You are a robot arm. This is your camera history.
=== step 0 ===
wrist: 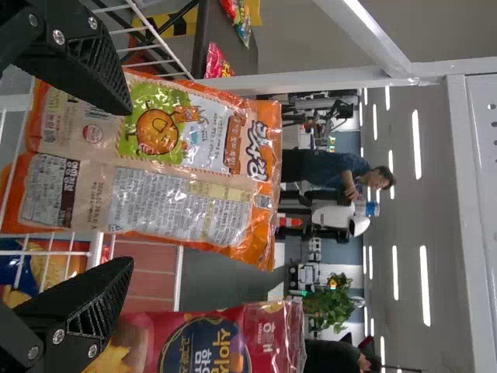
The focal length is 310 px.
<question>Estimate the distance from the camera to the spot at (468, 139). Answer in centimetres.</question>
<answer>~25.2 centimetres</answer>
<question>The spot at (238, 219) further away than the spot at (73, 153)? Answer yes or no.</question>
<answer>Yes</answer>
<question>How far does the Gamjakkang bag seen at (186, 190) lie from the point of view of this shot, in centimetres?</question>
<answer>~24.8 centimetres</answer>
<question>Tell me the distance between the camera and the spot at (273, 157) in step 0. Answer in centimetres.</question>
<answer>~28.8 centimetres</answer>
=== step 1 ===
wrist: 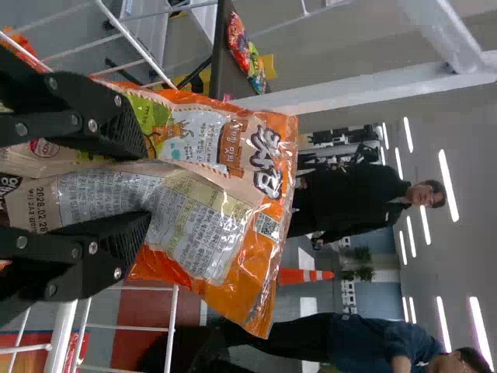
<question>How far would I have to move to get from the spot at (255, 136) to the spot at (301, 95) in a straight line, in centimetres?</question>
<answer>~5.4 centimetres</answer>
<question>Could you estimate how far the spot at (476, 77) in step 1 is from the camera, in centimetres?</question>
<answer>~18.6 centimetres</answer>
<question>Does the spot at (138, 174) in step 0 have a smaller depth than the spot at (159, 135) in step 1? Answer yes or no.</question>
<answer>No</answer>
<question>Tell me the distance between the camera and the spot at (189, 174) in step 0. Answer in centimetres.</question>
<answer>~24.9 centimetres</answer>
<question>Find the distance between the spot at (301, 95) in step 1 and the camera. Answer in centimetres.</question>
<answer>~21.0 centimetres</answer>
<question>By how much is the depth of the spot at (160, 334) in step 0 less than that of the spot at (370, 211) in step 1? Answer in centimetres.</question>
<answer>159.7 centimetres</answer>
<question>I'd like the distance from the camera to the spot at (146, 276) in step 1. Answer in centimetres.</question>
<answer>~16.2 centimetres</answer>
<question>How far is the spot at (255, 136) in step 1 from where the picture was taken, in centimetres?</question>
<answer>~18.3 centimetres</answer>
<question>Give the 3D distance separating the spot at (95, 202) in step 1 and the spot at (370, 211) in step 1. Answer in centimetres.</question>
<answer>~185.5 centimetres</answer>
